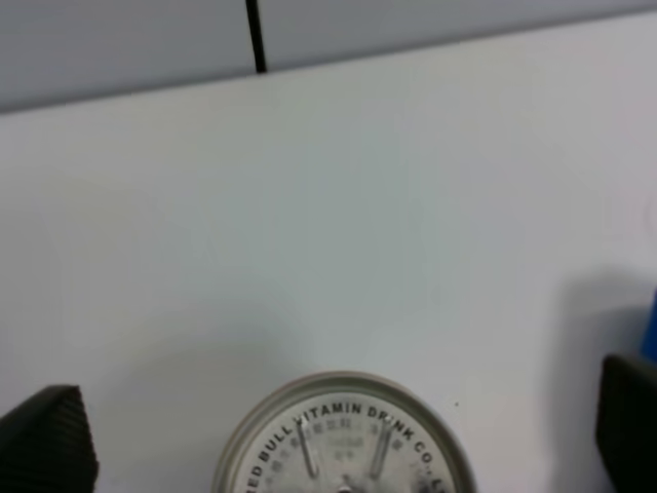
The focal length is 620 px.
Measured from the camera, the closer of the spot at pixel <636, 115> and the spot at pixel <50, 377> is the spot at pixel <50, 377>.
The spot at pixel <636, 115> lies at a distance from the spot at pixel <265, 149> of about 17 centimetres.
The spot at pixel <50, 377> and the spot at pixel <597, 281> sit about 21 centimetres from each other.
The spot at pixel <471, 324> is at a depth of 24 centimetres.
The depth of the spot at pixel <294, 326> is 24 centimetres.
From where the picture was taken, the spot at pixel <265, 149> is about 27 centimetres away.
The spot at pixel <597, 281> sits 25 centimetres from the camera.
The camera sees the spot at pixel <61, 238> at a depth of 25 centimetres.
